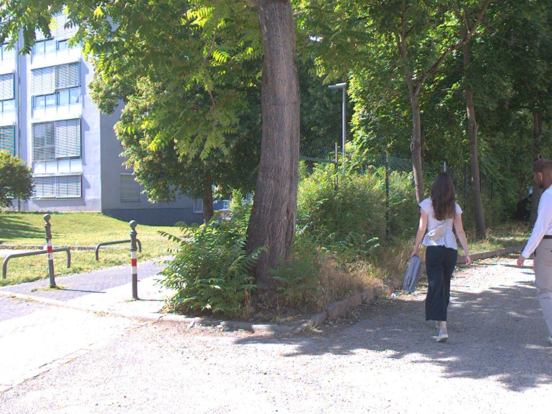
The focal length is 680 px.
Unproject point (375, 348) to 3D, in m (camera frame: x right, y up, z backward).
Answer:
(0.98, -1.33, -6.72)

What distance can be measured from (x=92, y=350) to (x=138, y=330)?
0.83 m

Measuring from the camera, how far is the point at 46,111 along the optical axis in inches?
1636

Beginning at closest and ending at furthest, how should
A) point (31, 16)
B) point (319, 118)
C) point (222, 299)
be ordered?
point (222, 299), point (31, 16), point (319, 118)

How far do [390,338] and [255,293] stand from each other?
1.80 metres

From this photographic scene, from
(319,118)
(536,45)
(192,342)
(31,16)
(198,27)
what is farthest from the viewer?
(319,118)

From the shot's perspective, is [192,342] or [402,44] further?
[402,44]

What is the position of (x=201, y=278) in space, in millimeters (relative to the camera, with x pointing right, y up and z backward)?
(-863, -788, -8041)

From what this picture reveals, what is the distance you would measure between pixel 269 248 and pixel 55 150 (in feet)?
116

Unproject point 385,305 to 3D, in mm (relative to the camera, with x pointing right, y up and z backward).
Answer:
(1422, -1215, -8804)

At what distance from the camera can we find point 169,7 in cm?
804

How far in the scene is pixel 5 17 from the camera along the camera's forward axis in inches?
342

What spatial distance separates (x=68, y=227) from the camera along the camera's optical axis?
3129 cm

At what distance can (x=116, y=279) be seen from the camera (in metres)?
11.8

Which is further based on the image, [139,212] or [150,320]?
[139,212]

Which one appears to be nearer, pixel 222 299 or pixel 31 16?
pixel 222 299

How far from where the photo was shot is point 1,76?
4369 cm

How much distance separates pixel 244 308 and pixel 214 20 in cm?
432

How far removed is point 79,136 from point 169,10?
1309 inches

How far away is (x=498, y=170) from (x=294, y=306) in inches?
852

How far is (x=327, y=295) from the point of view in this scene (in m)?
8.10

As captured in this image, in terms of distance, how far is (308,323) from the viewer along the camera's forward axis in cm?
737

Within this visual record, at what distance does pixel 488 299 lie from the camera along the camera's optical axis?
9.20 meters
